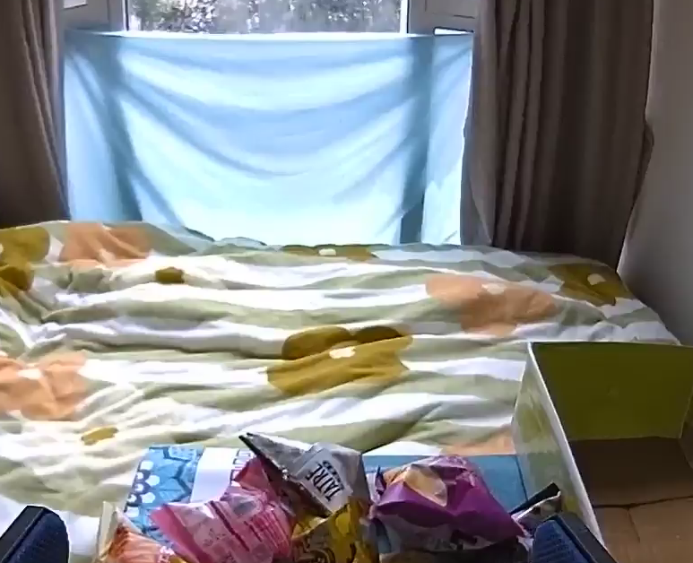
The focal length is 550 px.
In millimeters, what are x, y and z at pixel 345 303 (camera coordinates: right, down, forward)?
(-2, 47, 1211)

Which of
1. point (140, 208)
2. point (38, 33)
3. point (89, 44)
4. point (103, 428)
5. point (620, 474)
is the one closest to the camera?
point (620, 474)

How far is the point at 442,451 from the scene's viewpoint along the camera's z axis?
833 mm

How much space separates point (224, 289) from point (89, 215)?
2.484ft

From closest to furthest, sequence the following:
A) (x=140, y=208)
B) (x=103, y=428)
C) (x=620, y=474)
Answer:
(x=620, y=474)
(x=103, y=428)
(x=140, y=208)

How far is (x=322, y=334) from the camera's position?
1.105 m

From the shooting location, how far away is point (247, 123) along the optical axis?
1.608 meters

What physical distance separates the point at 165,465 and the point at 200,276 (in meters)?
0.765

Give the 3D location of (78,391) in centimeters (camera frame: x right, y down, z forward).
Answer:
(-49.9, 19.5, 93.0)

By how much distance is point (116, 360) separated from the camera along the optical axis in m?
1.026

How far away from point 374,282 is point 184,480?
2.667 feet

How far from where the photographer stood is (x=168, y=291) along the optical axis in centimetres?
119.3

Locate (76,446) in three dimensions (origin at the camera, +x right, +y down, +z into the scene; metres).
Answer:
(-0.442, 0.261, 0.799)

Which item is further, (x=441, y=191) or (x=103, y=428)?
(x=441, y=191)

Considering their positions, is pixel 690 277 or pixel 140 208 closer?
pixel 690 277

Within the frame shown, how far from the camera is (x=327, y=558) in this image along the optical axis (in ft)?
1.203

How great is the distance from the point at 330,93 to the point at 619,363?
126.8cm

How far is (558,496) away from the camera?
41.6 cm

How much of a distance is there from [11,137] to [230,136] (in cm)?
66.0

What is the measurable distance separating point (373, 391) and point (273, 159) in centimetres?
94.3

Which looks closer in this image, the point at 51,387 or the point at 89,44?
the point at 51,387

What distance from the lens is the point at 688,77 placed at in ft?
3.990

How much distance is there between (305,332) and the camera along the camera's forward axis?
3.645 feet
